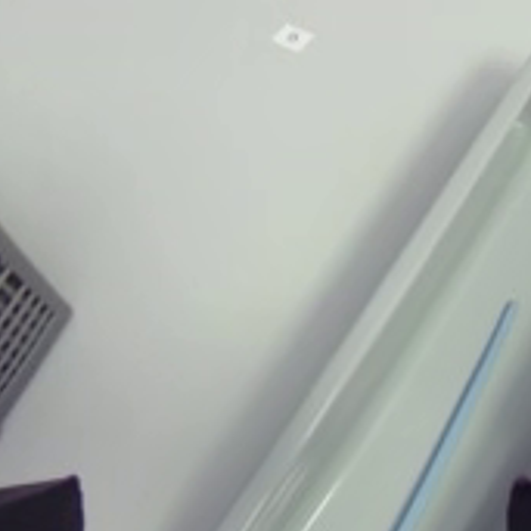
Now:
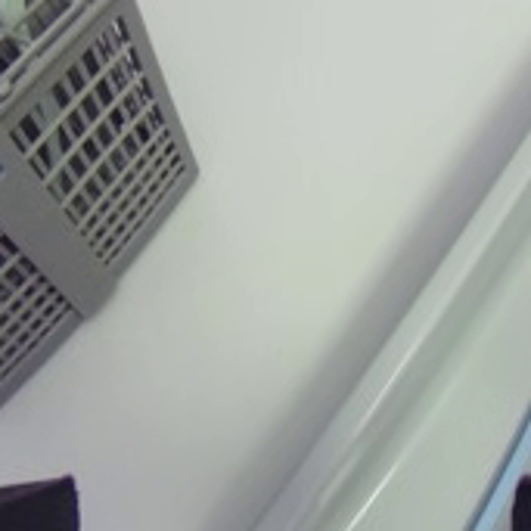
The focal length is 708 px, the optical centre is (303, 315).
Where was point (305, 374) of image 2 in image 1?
[170, 517]
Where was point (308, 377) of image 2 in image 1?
[173, 520]
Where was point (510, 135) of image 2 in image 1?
[379, 260]
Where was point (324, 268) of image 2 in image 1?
[188, 411]
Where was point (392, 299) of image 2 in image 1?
[252, 443]
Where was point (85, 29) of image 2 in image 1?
out of view
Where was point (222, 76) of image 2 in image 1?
[96, 199]
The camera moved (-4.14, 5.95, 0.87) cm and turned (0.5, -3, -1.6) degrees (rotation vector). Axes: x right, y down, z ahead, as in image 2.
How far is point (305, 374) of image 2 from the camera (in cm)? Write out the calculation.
Same point in image 1: (170, 517)
Lens distortion: too large to triangulate
Depth by eye ≈ 26.2 cm
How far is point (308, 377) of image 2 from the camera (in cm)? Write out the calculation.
Same point in image 1: (173, 520)
Lens distortion: too large to triangulate
Depth by eye ≈ 26.2 cm
